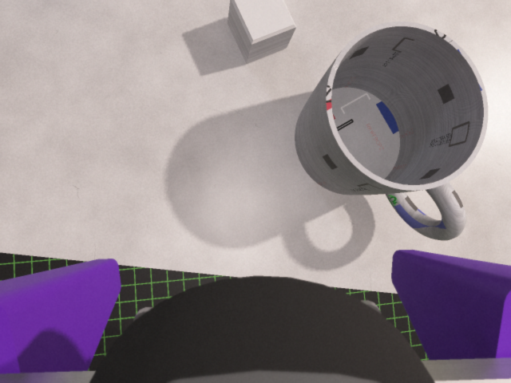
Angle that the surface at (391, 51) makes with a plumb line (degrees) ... 2
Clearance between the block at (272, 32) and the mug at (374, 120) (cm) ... 3.0
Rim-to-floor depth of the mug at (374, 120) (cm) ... 6.4
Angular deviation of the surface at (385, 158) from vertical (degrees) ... 90
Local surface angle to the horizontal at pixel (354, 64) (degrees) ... 87
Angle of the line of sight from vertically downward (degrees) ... 9
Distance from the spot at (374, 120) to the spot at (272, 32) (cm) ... 7.9
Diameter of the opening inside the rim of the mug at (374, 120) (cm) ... 6.8
